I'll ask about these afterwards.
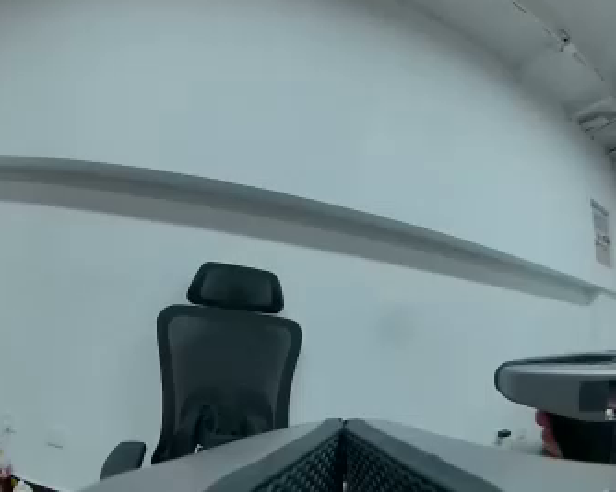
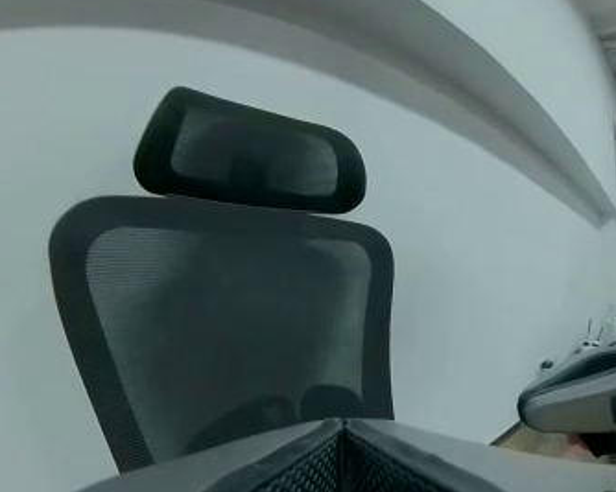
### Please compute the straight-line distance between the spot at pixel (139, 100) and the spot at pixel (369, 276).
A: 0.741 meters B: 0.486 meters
B

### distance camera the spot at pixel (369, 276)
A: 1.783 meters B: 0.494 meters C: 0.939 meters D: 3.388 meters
B

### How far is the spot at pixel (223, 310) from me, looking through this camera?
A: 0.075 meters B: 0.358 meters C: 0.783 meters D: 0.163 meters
B

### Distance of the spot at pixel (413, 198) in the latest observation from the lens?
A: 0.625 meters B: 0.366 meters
A

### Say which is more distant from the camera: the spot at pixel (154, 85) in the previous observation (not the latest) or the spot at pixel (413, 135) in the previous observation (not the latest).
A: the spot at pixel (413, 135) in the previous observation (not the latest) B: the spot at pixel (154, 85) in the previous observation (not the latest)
A

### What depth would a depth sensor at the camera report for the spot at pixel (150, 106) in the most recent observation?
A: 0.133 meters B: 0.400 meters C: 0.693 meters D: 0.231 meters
B

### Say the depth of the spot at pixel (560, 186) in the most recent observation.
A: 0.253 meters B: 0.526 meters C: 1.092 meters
C

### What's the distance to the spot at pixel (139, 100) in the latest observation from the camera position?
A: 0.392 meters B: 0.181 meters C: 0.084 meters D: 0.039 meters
A

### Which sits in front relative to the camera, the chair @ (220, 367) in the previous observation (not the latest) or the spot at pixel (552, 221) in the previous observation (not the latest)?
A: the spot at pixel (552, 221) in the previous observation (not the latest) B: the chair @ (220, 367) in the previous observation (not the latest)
B

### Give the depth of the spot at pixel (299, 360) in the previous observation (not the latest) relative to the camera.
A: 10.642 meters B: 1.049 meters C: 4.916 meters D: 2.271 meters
B

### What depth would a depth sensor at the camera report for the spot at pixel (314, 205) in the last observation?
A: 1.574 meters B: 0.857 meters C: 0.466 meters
C

